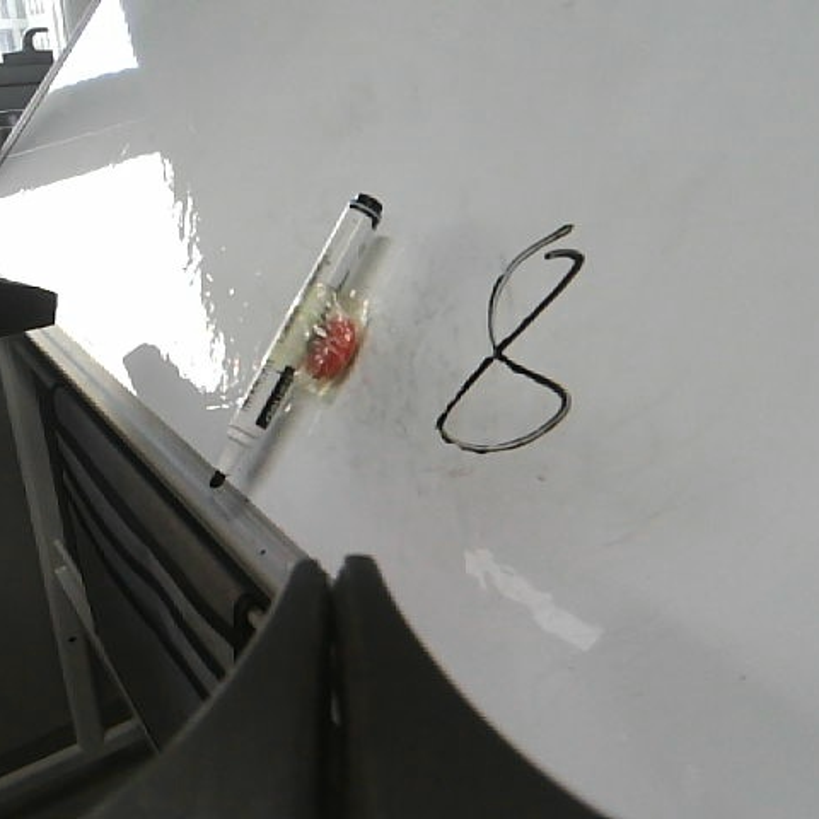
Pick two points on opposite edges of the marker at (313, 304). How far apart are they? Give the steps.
Real size ≈ 14.7 cm
Edge pixels: (215, 486), (371, 199)
Apparent size = √((371 - 215)² + (486 - 199)²) = 327 px
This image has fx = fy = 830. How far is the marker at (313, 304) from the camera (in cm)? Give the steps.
Distance from the camera = focal length × real size / apparent size = 830 × 14.7 / 327 = 37.3 cm
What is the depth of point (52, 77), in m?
0.881
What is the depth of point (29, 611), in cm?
110.1
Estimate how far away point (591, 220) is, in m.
0.297
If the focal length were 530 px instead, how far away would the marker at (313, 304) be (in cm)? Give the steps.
Distance from the camera = focal length × real size / apparent size = 530 × 14.7 / 327 = 23.8 cm
